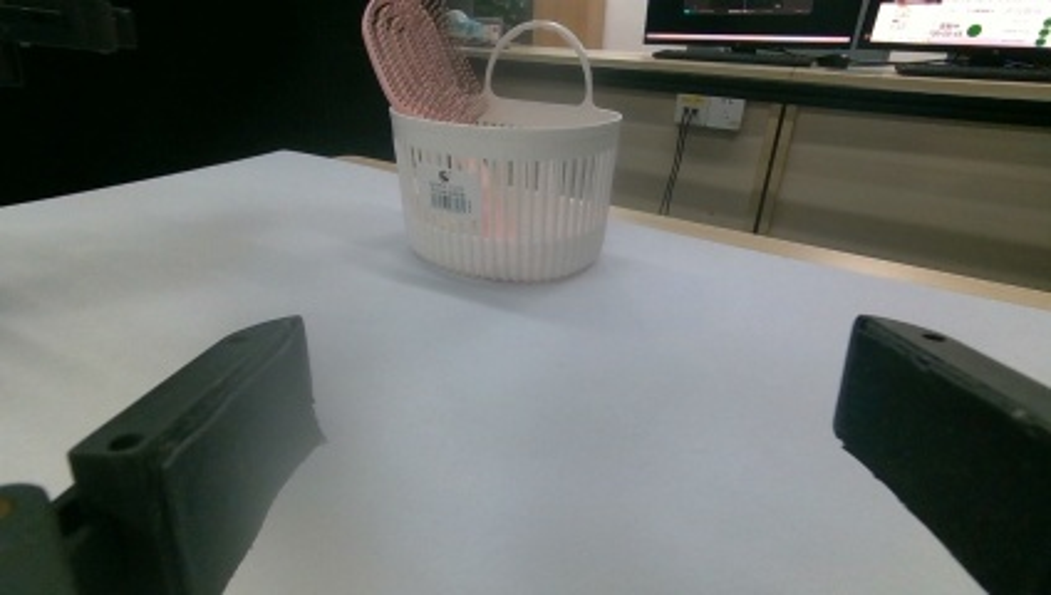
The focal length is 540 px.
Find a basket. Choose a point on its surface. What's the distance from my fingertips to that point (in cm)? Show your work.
Where the fingertips would meet: pixel (567, 328), depth ≈ 11.2 cm
Basket: pixel (504, 177), depth ≈ 31.7 cm
Ahead = object depth - fingertip depth = 31.7 - 11.2 = 20.5 cm
Right of the fingertips ≈ -2.1 cm
Down from the fingertips ≈ -7.7 cm
Straight-line distance = √(ahead² + right² + down²) = √(20.5² + (-2.1)² + (-7.7)²) = 22.0 cm
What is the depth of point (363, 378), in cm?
26.2
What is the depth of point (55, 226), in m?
0.435
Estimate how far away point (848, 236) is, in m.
1.388
